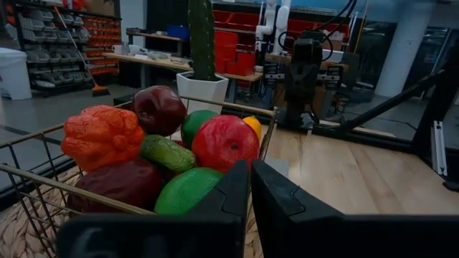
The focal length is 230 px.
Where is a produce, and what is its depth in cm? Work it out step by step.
Pixel: (104, 132)
Opposite edges: (92, 107), (109, 163)
Size in pixels = √((109 - 92)² + (163 - 107)²) = 59 px
Physical size ≈ 6.4 cm
Depth = focal length × physical size / size in pixels = 230 × 6.4 / 59 = 24.9 cm
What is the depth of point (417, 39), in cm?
448.9
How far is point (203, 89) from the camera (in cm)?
60.0
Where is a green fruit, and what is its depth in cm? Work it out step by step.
Pixel: (196, 118)
Opposite edges: (182, 140), (206, 110)
Size in pixels = √((206 - 182)² + (140 - 110)²) = 38 px
Physical size ≈ 5.7 cm
Depth = focal length × physical size / size in pixels = 230 × 5.7 / 38 = 34.5 cm
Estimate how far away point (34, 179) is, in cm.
16.7
